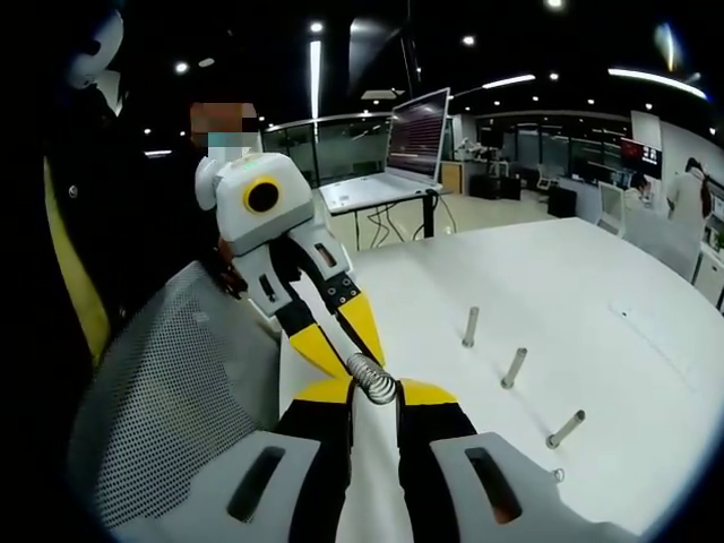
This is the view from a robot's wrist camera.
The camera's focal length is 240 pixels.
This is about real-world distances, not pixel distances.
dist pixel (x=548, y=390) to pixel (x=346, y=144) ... 5964mm.
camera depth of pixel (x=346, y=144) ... 5111mm.
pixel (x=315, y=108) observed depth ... 4376mm.
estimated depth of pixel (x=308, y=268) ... 186mm.
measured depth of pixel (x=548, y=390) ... 200mm.
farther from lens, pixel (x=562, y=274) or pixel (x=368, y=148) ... Pixel (x=368, y=148).
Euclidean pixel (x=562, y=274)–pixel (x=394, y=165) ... 576mm.
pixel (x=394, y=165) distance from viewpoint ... 703mm.
